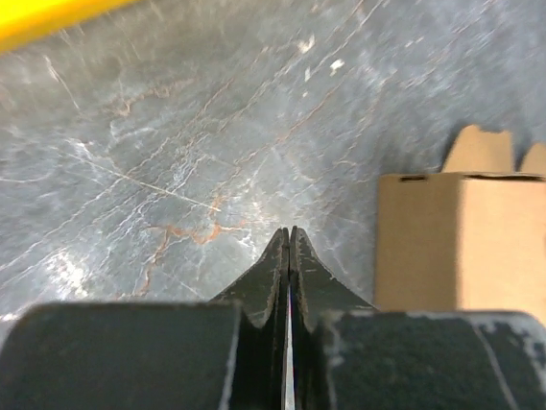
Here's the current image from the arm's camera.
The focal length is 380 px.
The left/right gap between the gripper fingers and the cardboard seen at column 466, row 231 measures 0.08 m right.
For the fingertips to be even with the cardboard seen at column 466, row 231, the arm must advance 0.02 m.
